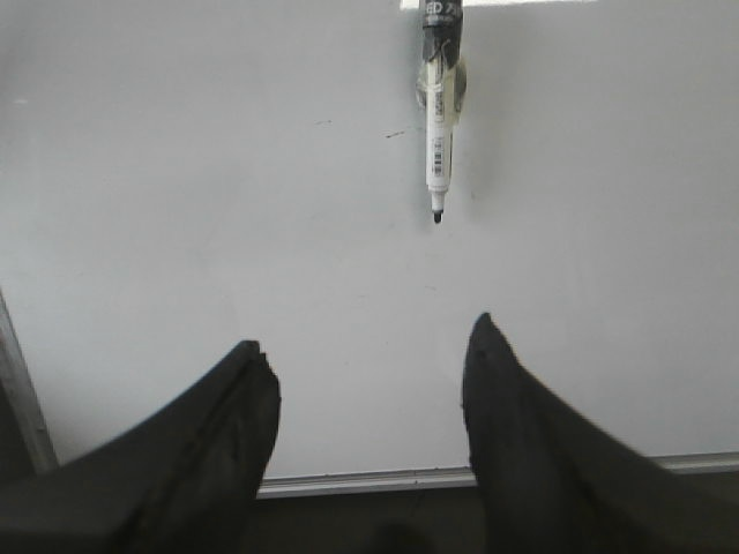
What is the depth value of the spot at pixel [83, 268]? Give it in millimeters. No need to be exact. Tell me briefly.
Roughly 381 mm.

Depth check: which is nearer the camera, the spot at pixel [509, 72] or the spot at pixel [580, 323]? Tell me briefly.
That's the spot at pixel [509, 72].

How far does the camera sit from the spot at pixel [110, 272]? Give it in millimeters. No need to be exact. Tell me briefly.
That's 383 mm.

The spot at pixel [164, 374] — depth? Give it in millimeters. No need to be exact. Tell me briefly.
That's 413 mm.

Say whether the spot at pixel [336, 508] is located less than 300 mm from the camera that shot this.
no

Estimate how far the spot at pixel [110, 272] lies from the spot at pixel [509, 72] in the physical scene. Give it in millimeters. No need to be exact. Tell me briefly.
That's roughly 288 mm.

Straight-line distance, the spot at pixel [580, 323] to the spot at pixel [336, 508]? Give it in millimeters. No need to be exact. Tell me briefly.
~238 mm

